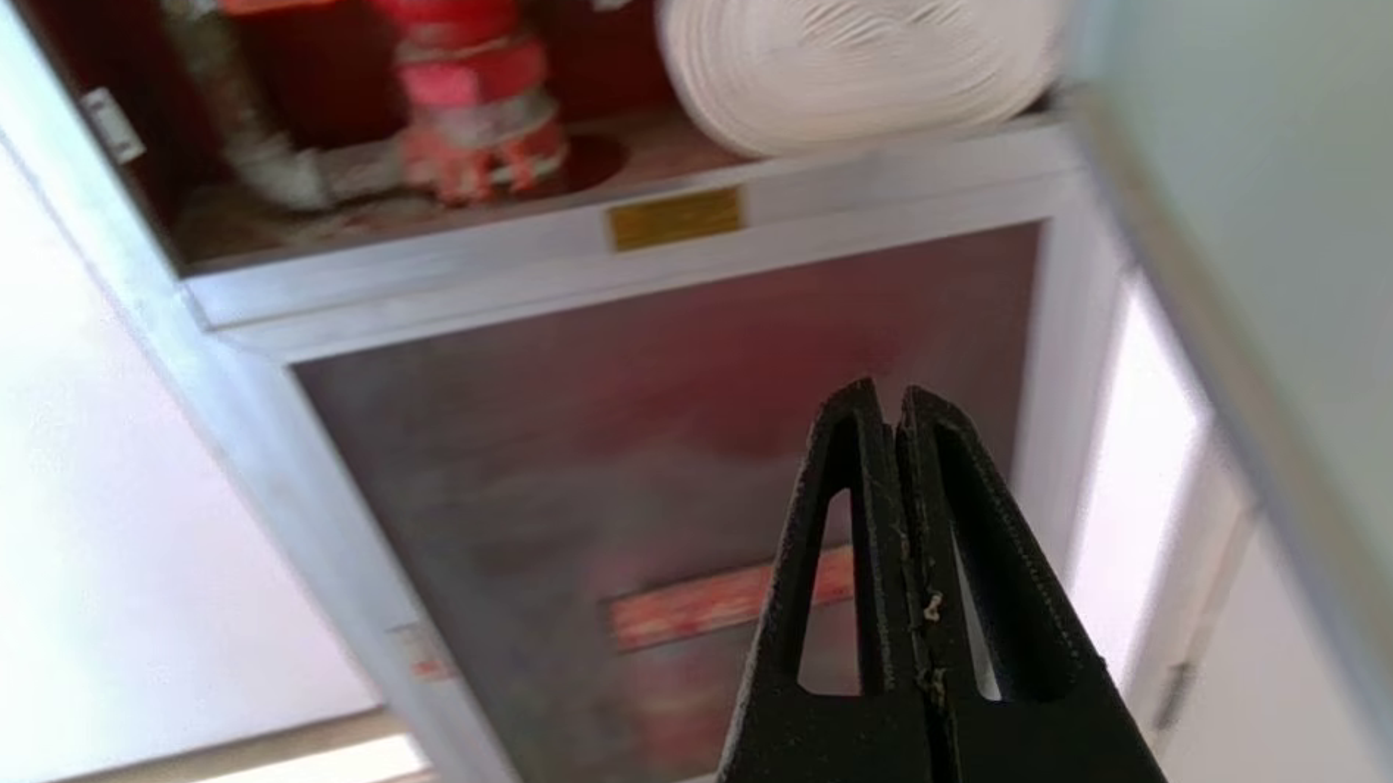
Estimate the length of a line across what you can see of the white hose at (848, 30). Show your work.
True size ≈ 26.6 cm
Edge pixels: (661, 30), (1059, 30)
Size in the image = 1059 − 661 = 398 px
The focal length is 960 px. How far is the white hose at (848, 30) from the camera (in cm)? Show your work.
Distance = focal length × true size ÷ size in the image = 960 × 26.6 ÷ 398 = 64.2 cm
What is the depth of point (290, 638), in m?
1.132
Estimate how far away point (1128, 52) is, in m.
0.560
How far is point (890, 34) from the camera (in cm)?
64.3
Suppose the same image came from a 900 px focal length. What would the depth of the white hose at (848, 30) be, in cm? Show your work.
Distance = focal length × true size ÷ size in the image = 900 × 26.6 ÷ 398 = 60.2 cm
